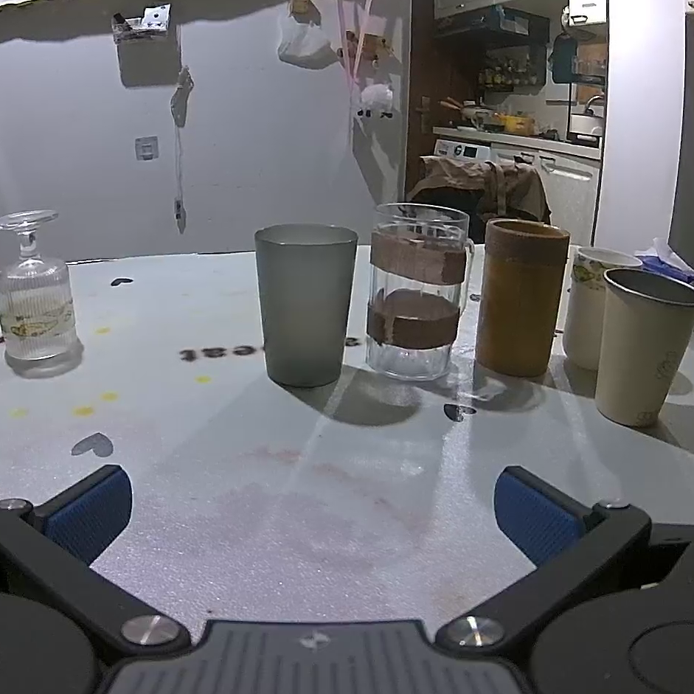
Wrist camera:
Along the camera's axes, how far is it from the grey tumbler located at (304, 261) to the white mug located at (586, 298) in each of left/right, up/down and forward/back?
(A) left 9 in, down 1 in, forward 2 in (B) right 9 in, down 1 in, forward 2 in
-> B
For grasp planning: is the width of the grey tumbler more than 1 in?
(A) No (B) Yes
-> B
